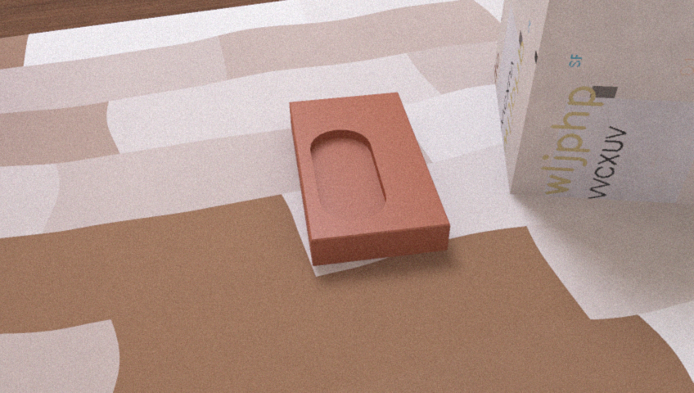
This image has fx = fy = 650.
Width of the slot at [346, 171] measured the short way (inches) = 1.0
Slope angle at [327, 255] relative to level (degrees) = 90
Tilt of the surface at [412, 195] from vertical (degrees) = 90
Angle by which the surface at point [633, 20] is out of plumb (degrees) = 0
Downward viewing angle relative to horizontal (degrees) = 41
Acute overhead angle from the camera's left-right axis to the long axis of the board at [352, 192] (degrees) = 81
